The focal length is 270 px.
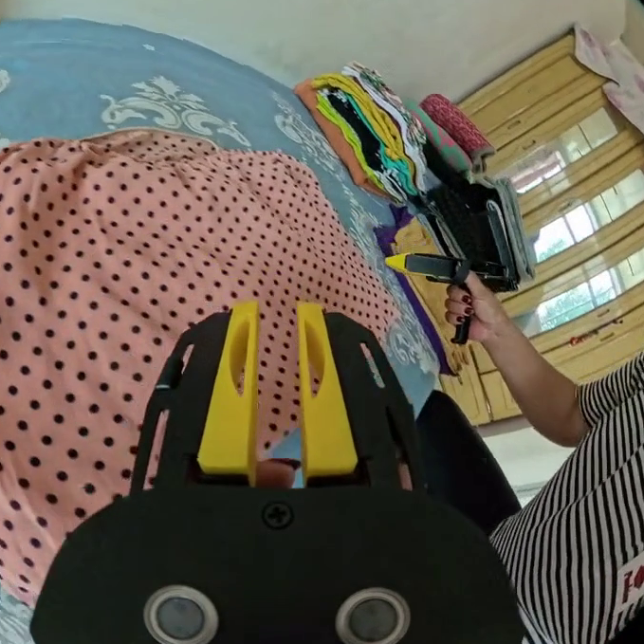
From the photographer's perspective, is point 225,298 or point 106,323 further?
point 225,298

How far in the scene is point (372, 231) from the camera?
0.71m

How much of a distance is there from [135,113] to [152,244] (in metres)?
0.28

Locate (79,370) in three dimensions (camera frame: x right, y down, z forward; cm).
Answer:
(-18.0, 3.9, 14.4)

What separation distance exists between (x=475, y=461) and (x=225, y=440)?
662 millimetres

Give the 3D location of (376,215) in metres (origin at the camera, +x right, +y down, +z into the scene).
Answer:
(0.176, -0.327, 0.791)

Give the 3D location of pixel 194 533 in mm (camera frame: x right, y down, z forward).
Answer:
(-24, 44, 40)

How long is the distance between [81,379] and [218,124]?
510mm

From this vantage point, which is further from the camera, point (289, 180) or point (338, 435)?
point (289, 180)

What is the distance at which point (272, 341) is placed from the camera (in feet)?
0.98

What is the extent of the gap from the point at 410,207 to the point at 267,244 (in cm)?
104.8

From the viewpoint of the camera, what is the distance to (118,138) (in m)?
0.22

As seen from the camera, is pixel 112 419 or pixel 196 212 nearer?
pixel 112 419

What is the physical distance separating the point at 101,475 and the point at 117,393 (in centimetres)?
6.6

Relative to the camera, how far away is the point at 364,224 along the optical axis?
2.269ft

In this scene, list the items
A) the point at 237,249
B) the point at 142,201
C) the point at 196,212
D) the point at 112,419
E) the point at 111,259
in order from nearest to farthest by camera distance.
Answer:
the point at 112,419, the point at 111,259, the point at 142,201, the point at 196,212, the point at 237,249

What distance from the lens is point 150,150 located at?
27.5 centimetres

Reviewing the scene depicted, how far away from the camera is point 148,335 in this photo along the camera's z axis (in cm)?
19.5

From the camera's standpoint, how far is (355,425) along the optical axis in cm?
7.5

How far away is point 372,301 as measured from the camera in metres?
0.48

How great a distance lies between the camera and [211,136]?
38.2 cm

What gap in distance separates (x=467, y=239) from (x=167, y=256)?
1174mm

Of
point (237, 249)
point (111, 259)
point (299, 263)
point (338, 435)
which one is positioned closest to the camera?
point (338, 435)
